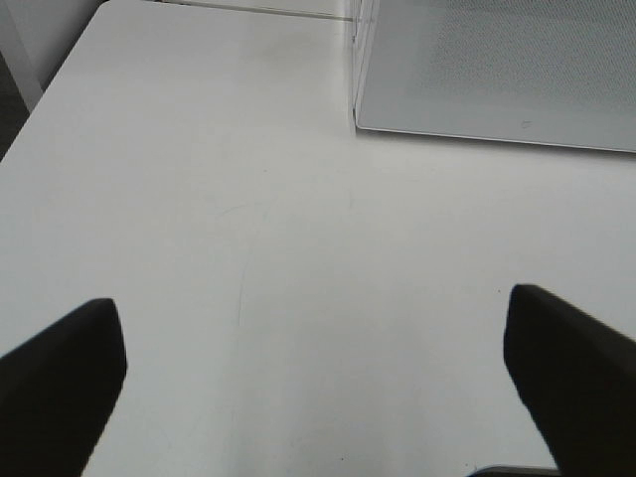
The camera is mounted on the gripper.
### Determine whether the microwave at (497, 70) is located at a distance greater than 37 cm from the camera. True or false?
True

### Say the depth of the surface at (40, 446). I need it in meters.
0.087

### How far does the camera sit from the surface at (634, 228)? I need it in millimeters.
484

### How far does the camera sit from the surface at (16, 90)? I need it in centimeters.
59.5

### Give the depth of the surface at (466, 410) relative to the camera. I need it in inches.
14.1

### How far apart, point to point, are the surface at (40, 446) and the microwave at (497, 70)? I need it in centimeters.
47.9

